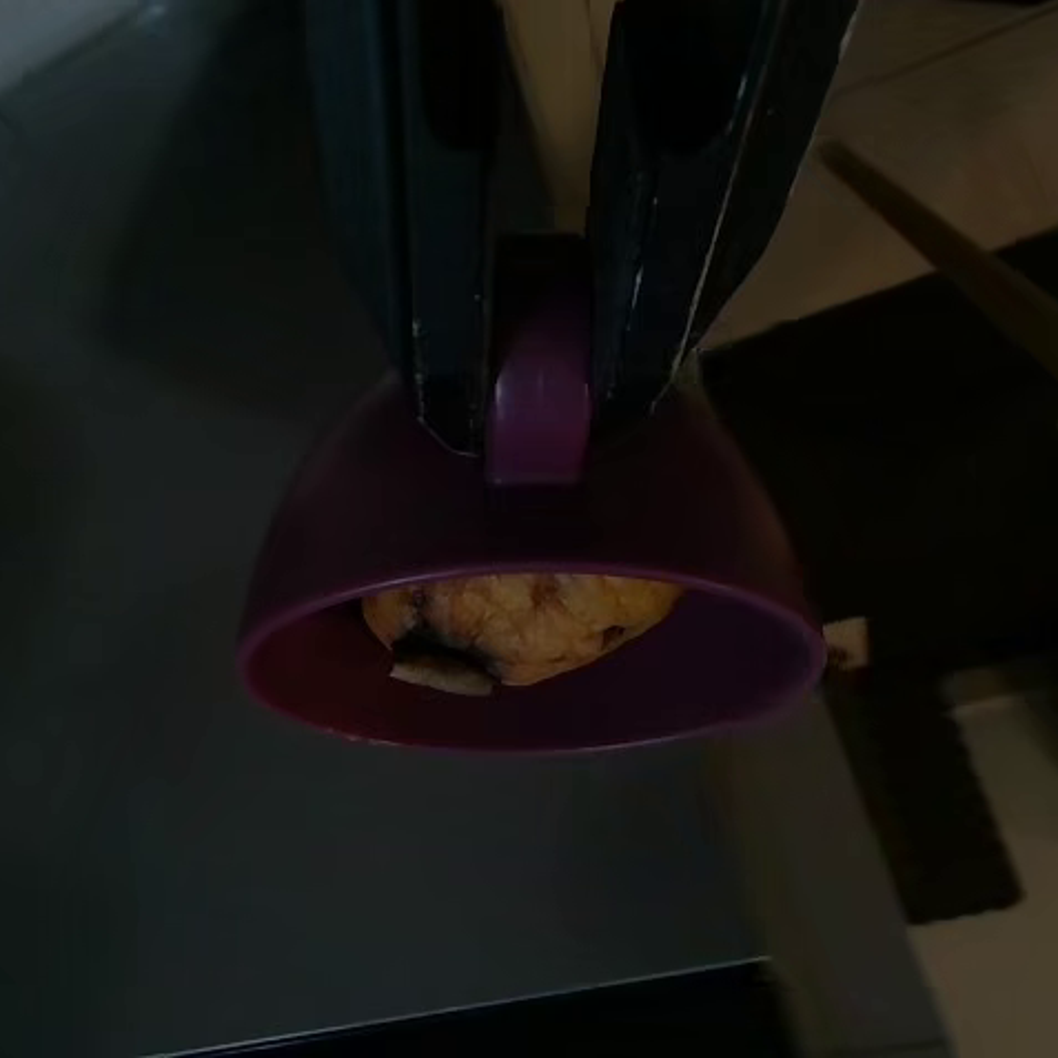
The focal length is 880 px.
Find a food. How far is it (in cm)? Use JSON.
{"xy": [460, 635], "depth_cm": 16.0}
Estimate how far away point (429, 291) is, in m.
0.079
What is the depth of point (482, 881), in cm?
27.4
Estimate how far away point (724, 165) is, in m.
0.069
